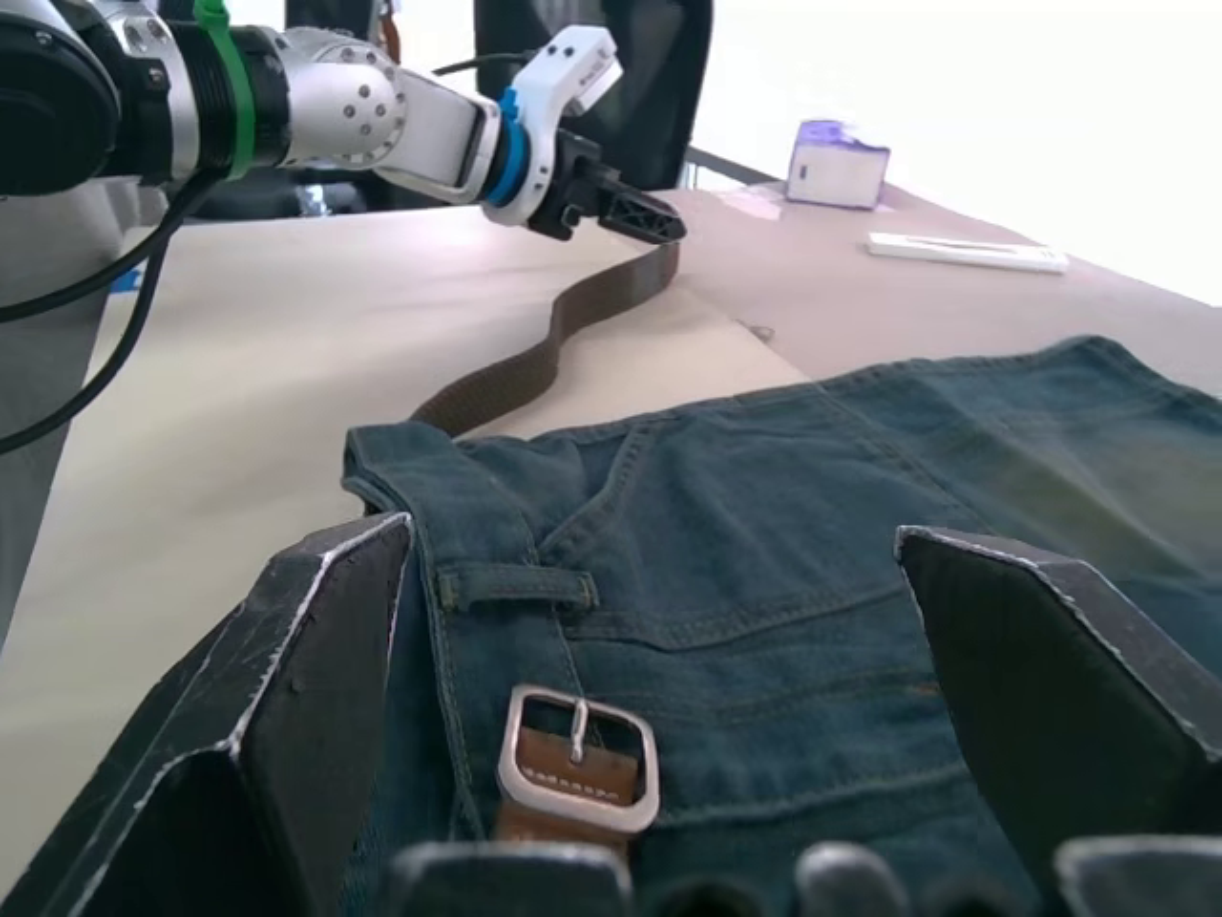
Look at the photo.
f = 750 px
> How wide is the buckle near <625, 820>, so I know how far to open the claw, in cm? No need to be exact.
4 cm
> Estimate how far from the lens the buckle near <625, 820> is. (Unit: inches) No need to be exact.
7 in
